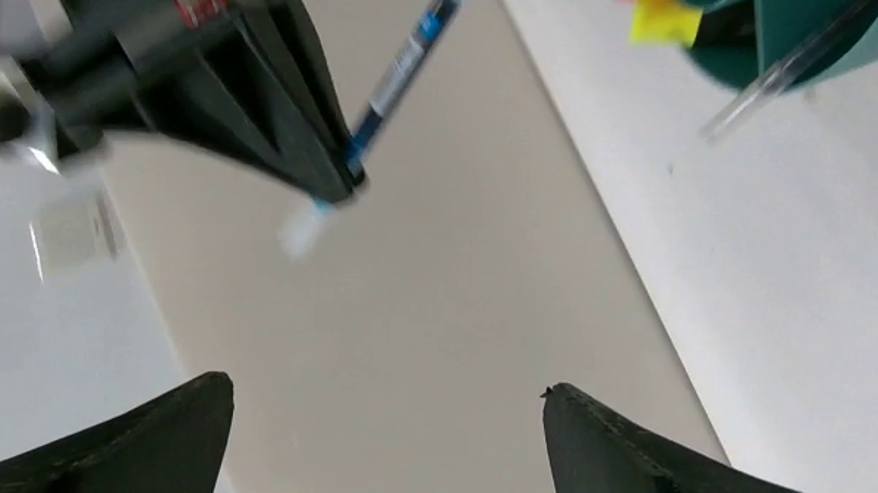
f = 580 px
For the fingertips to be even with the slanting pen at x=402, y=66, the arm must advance 13 centimeters.
